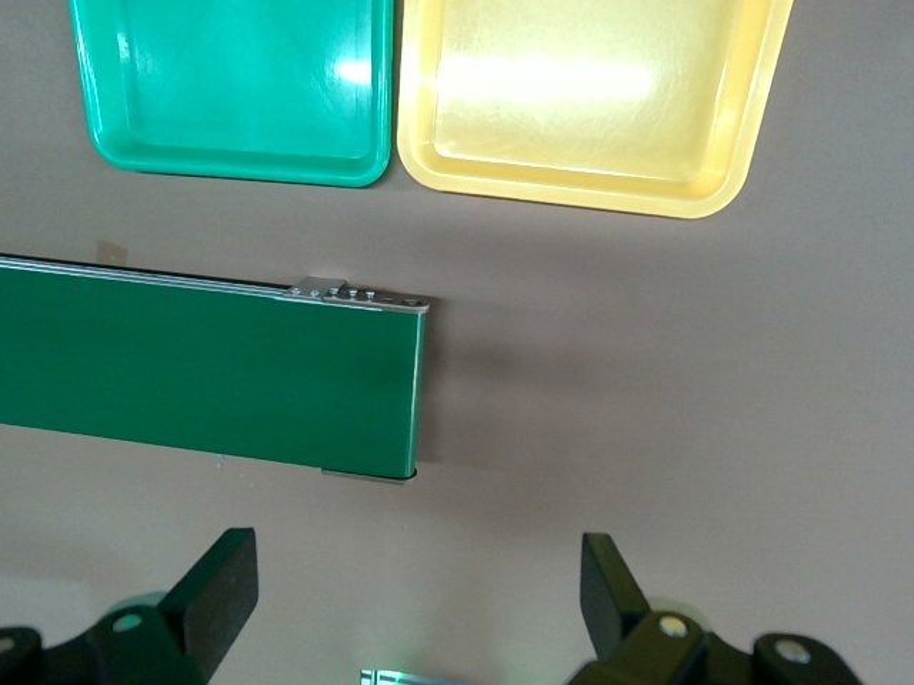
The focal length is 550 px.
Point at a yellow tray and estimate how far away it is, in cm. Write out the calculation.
Position in the image: (593, 100)
Edges: (399, 109), (764, 109)
Apparent span = 764 - 399 = 365 px
Physical span: about 26.8 cm
Distance = focal length * physical span / apparent span = 550 * 26.8 / 365 = 40.4 cm
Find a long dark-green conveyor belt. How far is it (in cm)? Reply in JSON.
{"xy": [200, 371], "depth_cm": 46.0}
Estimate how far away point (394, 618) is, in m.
0.623
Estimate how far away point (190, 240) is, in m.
0.498
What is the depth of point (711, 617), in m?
0.576
